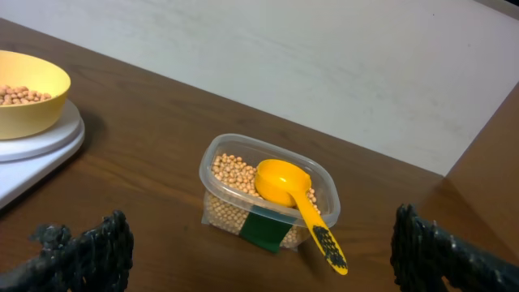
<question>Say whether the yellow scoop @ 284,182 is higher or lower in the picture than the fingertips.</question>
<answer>higher</answer>
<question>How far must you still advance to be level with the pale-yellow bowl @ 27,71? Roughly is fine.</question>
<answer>24 cm</answer>
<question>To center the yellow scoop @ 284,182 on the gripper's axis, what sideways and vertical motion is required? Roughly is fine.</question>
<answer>3 cm right, then 10 cm down</answer>
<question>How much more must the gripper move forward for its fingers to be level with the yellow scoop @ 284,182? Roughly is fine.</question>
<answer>19 cm</answer>
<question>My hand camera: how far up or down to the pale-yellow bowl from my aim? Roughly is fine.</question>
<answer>2 cm up</answer>
